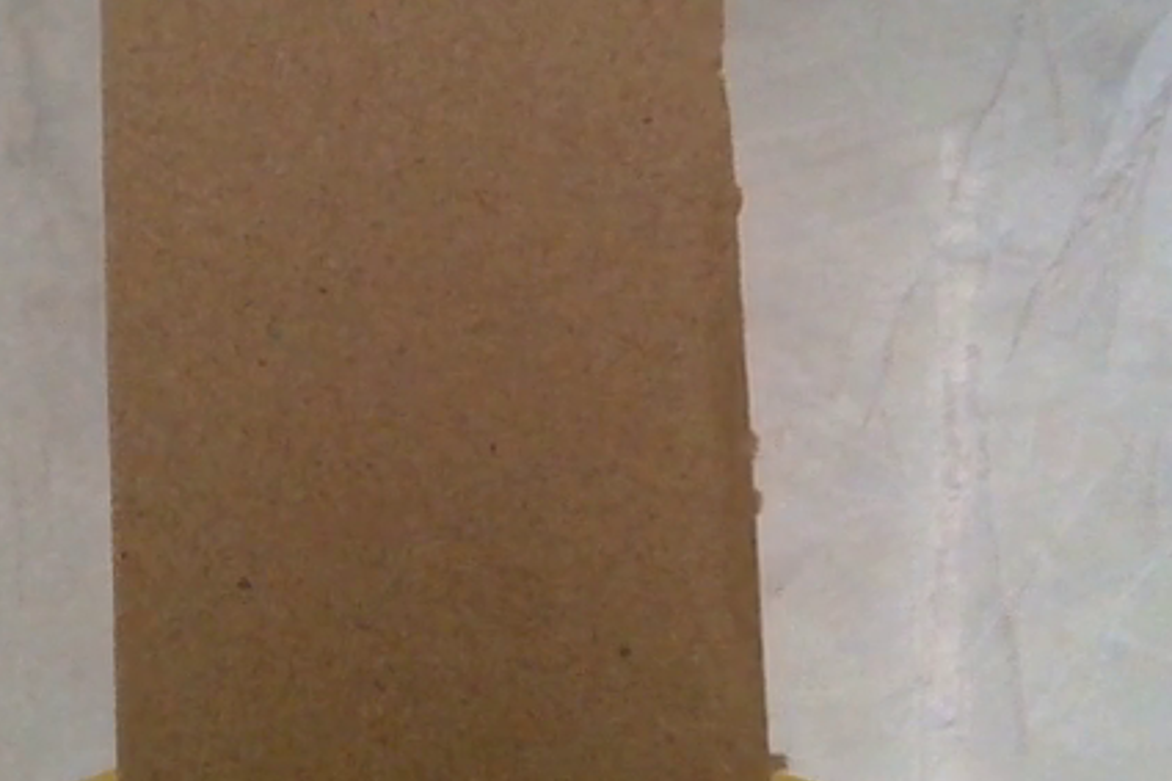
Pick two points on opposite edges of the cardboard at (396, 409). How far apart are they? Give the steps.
Physical span ≈ 4.0 cm
Edges: (113, 418), (744, 400)
Span in the image = sqrt((744 - 113)^2 + (418 - 400)^2) = 631 px
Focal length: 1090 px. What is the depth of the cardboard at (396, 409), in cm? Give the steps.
Depth = focal length * physical span / span in the image = 1090 * 4.0 / 631 = 6.9 cm
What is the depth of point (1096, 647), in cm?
21.1
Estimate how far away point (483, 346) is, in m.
0.07
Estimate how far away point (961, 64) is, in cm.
21.9
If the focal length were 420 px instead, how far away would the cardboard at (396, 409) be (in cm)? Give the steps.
Depth = focal length * physical span / span in the image = 420 * 4.0 / 631 = 2.7 cm
